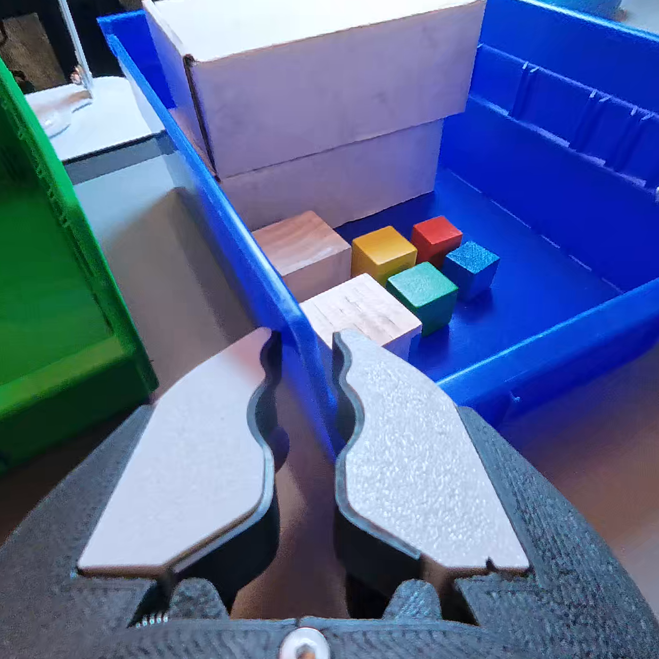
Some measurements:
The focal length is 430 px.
In this image, the depth of the blue bin near (571, 350) is roughly 5.8 inches.
In this image, the depth of the spot at (602, 119) is roughly 9.1 inches.
In this image, the depth of the spot at (266, 330) is roughly 4.7 inches.
In this image, the depth of the spot at (442, 234) is roughly 9.5 inches.
In this image, the depth of the spot at (196, 131) is roughly 8.9 inches.
